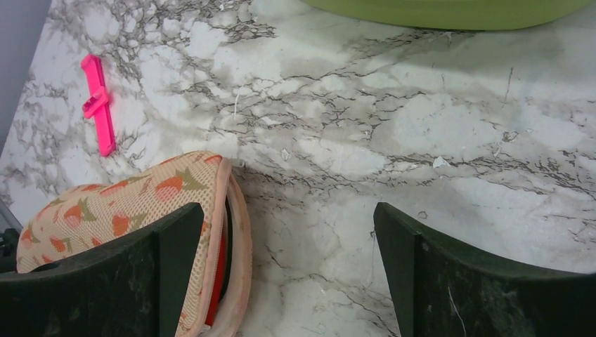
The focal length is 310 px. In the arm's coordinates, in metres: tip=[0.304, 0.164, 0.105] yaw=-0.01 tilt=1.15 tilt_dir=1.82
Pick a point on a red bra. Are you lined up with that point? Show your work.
Red bra: at (218, 272)
Going straight down, the gripper lands at: (350, 216)
Gap right in the image ~ -0.078 m
Gap up in the image ~ -0.039 m
Image right, in the arm's axes = (cos(yaw), sin(yaw)) = (cos(-0.01), sin(-0.01)) = (1.000, -0.010)
Image up, in the arm's axes = (-sin(yaw), cos(yaw)) = (0.010, 1.000)
Move = gap right * image right + gap up * image up = -0.078 * (1.000, -0.010) + (-0.039) * (0.010, 1.000) = (-0.078, -0.038) m
Goal = tip + move = (0.304, 0.164) + (-0.078, -0.038) = (0.226, 0.126) m
Distance to move = sqrt((-0.078)**2 + (-0.038)**2) = 0.087 m
Lined up (within 0.02 m)? 0.087 >= 0.02, so no
